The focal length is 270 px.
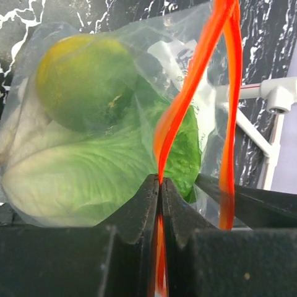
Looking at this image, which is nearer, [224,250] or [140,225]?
[224,250]

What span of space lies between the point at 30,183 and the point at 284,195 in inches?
7.32

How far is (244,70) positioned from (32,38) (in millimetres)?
490

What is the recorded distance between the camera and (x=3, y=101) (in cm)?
29.6

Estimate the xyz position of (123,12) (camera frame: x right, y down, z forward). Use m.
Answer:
(-0.035, -0.191, 0.378)

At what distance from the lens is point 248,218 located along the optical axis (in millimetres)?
193

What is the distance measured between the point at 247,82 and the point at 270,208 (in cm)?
54.3

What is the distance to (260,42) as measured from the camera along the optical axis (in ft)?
2.154

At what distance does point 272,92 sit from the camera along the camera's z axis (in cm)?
43.5

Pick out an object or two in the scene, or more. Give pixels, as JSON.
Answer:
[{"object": "zipper", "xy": [197, 68]}]

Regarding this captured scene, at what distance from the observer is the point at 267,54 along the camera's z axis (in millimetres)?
696

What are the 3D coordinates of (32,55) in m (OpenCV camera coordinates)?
(-0.125, -0.101, 0.296)

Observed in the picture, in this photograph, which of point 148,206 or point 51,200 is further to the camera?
point 51,200

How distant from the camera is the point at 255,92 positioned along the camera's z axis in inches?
18.35

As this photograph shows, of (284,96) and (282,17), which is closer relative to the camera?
(284,96)

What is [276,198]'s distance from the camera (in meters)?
0.171

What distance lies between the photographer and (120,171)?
184 mm
